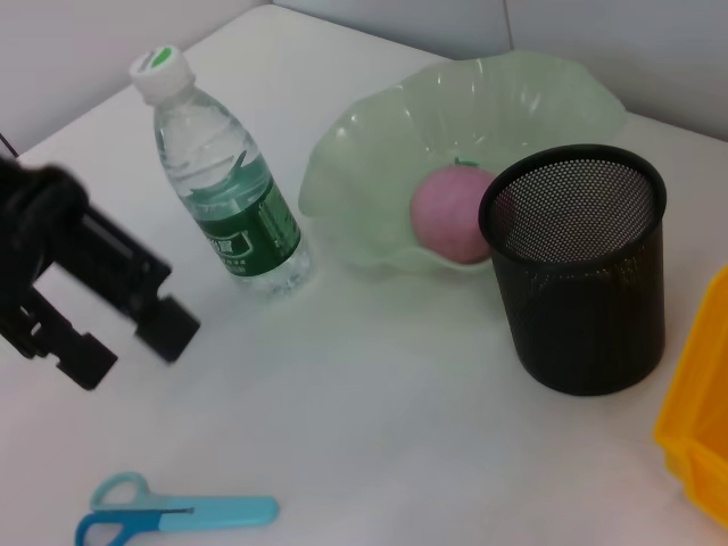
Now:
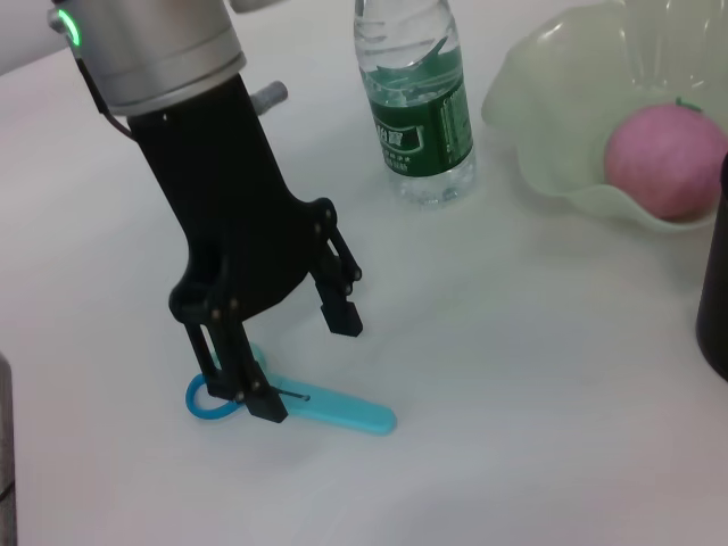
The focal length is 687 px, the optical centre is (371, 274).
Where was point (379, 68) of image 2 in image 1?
[193, 191]
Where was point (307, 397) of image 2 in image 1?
[191, 509]
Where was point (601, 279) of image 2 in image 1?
[433, 326]
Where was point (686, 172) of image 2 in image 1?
[473, 219]
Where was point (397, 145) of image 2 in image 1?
[229, 251]
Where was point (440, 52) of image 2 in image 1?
[243, 165]
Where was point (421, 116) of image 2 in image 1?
[242, 222]
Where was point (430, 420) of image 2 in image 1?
[308, 496]
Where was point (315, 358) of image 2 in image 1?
[194, 468]
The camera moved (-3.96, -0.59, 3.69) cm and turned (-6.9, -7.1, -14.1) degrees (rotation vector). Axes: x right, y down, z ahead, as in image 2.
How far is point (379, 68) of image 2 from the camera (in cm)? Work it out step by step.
Match in image 1: (193, 191)
Lens distortion: small
Corrected for the turn = (193, 191) rotated by (6.9, 7.1, 14.1) degrees = (313, 78)
Disparity in x = 313 - 379 = -66 px
Pixels from centre = 313 - 371 = -58 px
Depth = (focal length · move right - pixels from centre · move ahead) / disparity = (687 · (-3.96) - (-58) · 3.69) / (-66) = (-2720.52 - (-214.02)) / (-66) = -2506.5 / (-66) = 38.0 cm
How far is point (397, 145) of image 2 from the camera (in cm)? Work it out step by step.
Match in image 1: (229, 251)
Lens distortion: small
Corrected for the turn = (229, 251) rotated by (6.9, 7.1, 14.1) degrees = (334, 146)
Disparity in x = 334 - 397 = -63 px
Pixels from centre = 334 - 371 = -37 px
Depth = (focal length · move right - pixels from centre · move ahead) / disparity = (687 · (-3.96) - (-37) · 3.69) / (-63) = (-2720.52 - (-136.53)) / (-63) = -2583.99 / (-63) = 41.0 cm
